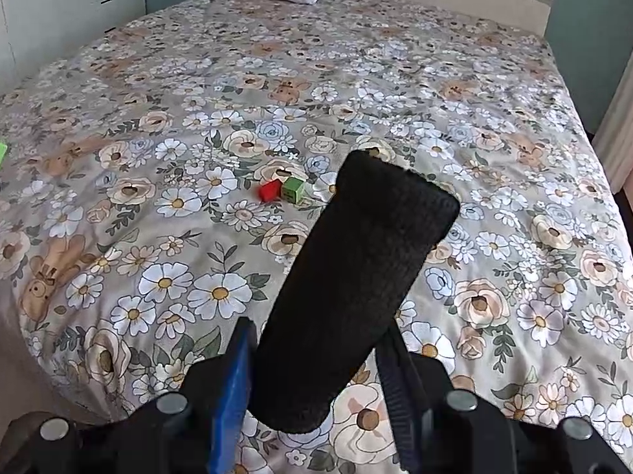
Input: Which side should I shove the floral cloth at (125,242) from, right or left, so it slides out of the frame across the more distant side edge?
Output: Left
Input: Suppose the floral cloth at (125,242) moved straight down the image without any sideways drift. Would it end up in the left half of the frame?
Output: Yes
